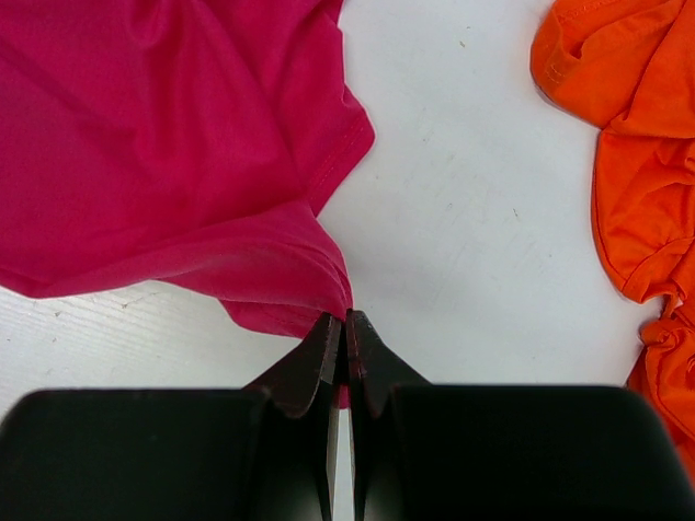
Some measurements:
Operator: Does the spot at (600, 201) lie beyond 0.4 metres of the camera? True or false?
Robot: False.
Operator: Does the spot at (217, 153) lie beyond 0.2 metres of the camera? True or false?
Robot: True.
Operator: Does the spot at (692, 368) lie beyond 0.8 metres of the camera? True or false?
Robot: False.
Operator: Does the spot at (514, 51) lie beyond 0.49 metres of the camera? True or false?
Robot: False.
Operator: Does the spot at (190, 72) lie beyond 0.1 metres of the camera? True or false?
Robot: True.
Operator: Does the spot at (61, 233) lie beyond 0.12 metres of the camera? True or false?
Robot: True.
